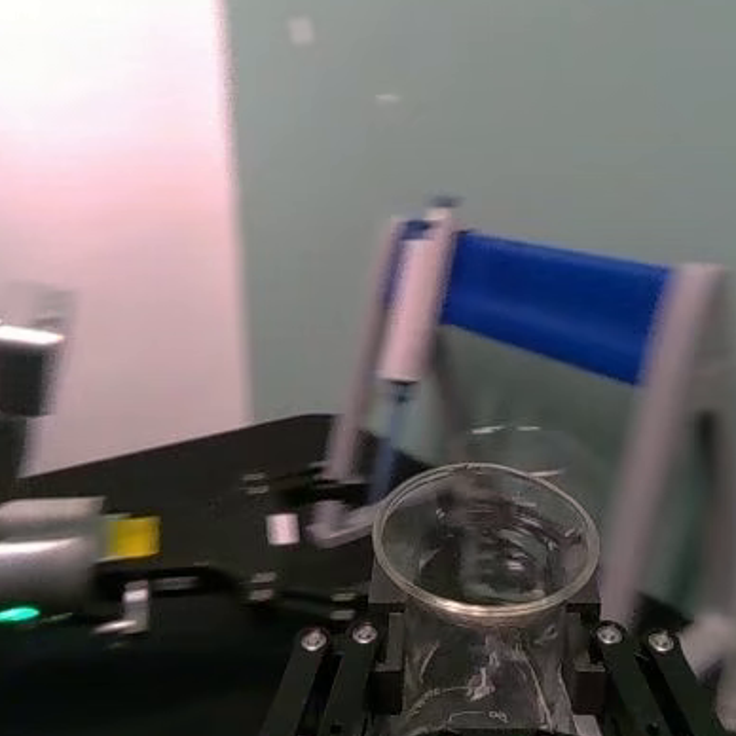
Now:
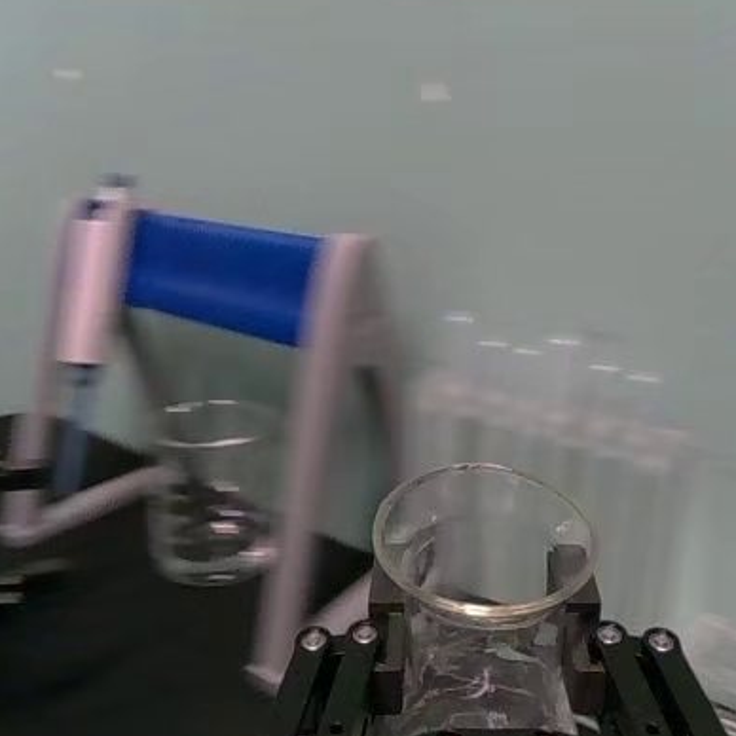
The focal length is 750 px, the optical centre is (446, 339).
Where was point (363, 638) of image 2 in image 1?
on the gripper
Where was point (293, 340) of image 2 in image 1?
[631, 376]
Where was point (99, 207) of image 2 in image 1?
[427, 228]
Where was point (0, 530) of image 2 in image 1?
[313, 530]
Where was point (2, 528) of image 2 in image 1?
[314, 528]
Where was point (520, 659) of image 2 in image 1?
moved
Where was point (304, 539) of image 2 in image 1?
[631, 596]
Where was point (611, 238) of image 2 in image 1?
out of view
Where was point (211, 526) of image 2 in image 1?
[512, 558]
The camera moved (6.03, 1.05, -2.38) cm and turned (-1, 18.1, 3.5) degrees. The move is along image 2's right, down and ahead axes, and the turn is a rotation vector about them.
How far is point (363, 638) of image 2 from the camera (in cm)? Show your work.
Match in image 1: it moves with the camera, so can't triangulate
Depth ≈ 13.8 cm
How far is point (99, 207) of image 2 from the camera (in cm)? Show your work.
Match in image 1: (427, 228)
Lens distortion: small
Without the rotation = (427, 228) rotated by (1, -18.1, -3.5) degrees = (172, 216)
Shift in x = 172 - 99 = 73 px
Pixels from centre = 172 - 446 = -274 px
Depth = (focal length × move right - pixels from centre × move ahead) / shift = (750 × 6.03 - (-274) × (-2.38)) / 73 = (4522.5 - 652.12) / 73 = 3870.38 / 73 = 53.0 cm
